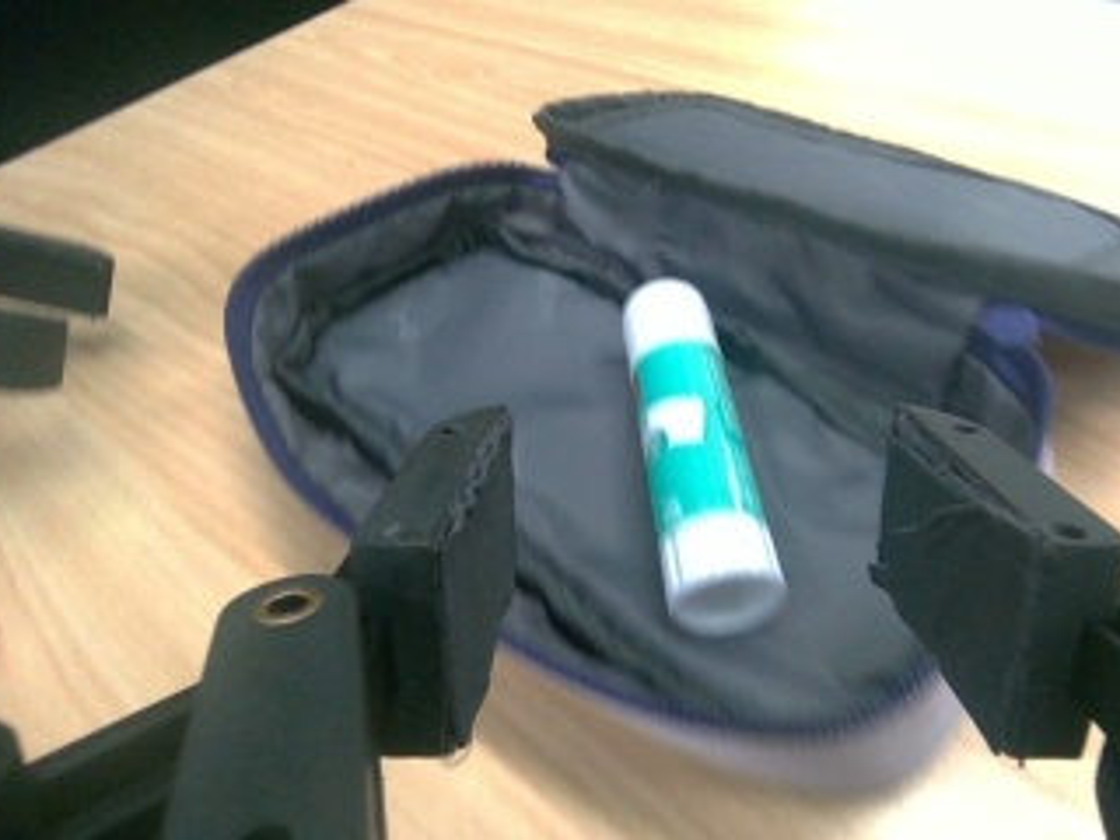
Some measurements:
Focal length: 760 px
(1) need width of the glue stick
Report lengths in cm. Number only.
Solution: 2.4
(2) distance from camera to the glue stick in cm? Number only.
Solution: 17.4
